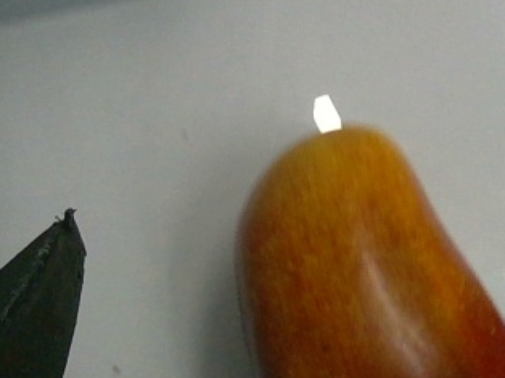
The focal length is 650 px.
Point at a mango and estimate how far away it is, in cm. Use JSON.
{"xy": [386, 330], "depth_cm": 13.5}
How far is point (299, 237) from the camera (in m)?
0.148
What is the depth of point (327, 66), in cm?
24.5
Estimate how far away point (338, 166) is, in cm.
16.0
